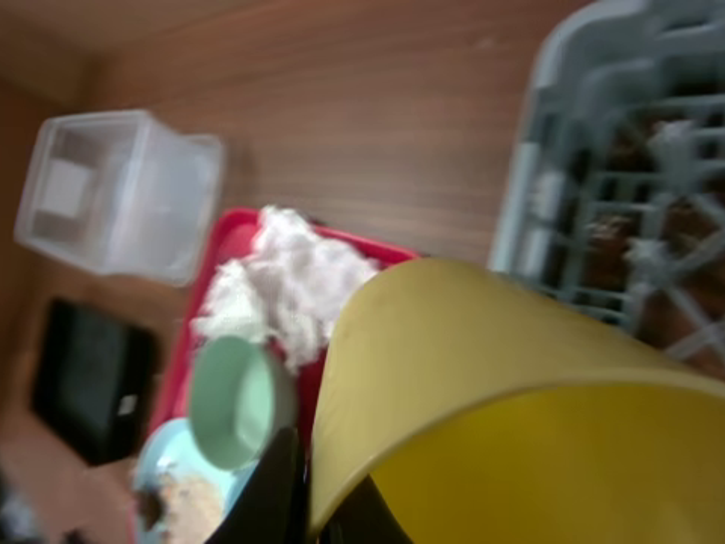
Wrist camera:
Query: Q: distance between the surface at <530, 183> and the surface at <88, 174>? In inches, please. Just the number.
Result: 28.0
Query: Q: distance between the surface at <123, 446> and the surface at <206, 286>? In inches, please. Just the number.
Result: 9.0
Query: Q: distance between the surface at <246, 354> and the surface at <342, 293>? In inches, please. Just the number.
Result: 4.9
Query: What's farther from the viewpoint: the surface at <123, 446> or the surface at <246, 354>?
Result: surface at <123, 446>
Query: What depth does the camera see the surface at <88, 174> at? In inches, please. Just the number.
Result: 28.7
